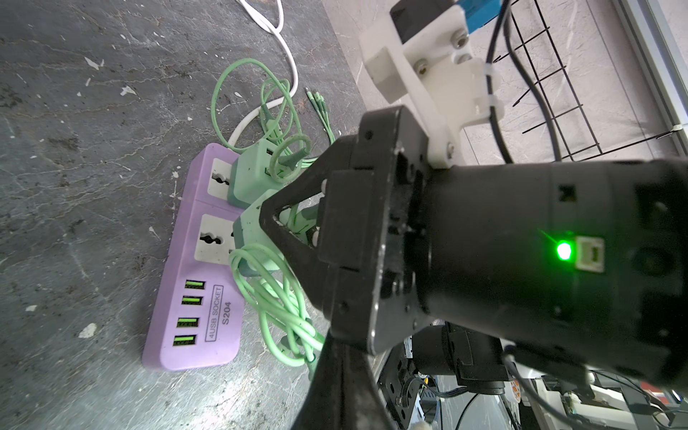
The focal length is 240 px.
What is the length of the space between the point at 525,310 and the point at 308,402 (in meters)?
0.060

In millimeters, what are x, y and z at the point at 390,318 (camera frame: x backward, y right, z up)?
(-66, 13, -29)

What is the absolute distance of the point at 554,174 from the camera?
67 millimetres

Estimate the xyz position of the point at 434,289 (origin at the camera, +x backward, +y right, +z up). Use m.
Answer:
(-0.079, 0.030, -0.026)

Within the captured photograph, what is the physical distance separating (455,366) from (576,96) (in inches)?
20.48

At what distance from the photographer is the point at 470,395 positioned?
0.501 m

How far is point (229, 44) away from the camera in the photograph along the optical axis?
1.006 ft

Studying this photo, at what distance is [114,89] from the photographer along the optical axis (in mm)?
190

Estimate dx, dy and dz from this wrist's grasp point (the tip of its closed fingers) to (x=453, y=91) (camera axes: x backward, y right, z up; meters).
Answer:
(-0.015, 0.050, 0.099)

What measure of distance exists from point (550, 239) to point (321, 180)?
8.5 centimetres

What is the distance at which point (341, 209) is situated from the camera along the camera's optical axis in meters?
0.071

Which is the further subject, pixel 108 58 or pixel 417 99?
pixel 108 58

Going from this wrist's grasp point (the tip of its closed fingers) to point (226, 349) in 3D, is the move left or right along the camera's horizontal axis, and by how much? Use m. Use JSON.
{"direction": "left", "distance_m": 0.080}

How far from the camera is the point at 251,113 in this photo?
0.286 metres

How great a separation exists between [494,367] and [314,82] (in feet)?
1.589

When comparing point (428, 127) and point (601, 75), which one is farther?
point (601, 75)

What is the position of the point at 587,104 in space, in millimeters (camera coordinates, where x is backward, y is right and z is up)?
(-462, 470, 178)

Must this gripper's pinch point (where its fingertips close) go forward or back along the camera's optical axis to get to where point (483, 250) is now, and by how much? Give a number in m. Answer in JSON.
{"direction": "back", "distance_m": 0.025}

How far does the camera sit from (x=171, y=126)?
0.708 feet

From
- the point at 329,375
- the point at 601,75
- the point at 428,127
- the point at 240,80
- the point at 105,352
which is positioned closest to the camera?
the point at 329,375

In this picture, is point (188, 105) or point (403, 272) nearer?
point (403, 272)

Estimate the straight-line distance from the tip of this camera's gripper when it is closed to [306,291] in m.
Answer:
0.023

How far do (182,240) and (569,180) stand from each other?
0.673 feet

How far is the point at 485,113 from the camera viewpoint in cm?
10.0

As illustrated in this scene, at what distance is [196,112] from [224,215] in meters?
0.115

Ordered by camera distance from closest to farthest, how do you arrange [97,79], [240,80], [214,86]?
[97,79], [214,86], [240,80]

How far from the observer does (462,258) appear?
72mm
